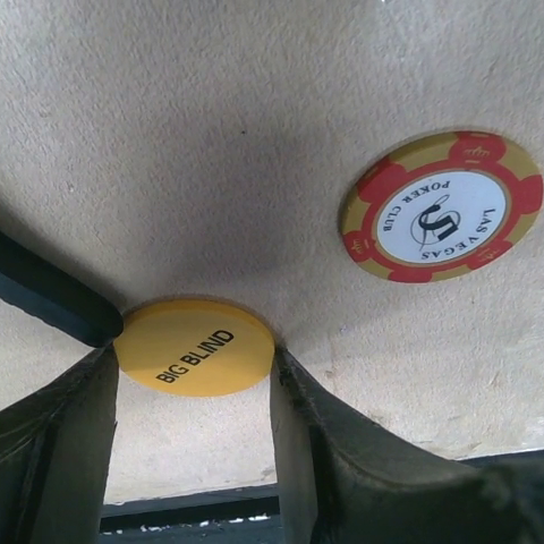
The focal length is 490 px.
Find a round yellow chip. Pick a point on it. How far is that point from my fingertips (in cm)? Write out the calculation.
Where the fingertips would meet: at (195, 356), depth ≈ 14.8 cm
Round yellow chip: at (192, 346), depth ≈ 13.9 cm
Forward = object depth - fingertip depth = 13.9 - 14.8 = -0.9 cm
Right of the fingertips ≈ 0.0 cm
Down from the fingertips ≈ -0.4 cm
Straight-line distance = √(forward² + right² + down²) = √((-0.9)² + 0.0² + (-0.4)²) = 1.0 cm
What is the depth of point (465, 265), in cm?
11.2
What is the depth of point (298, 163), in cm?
9.6
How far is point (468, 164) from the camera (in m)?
0.09
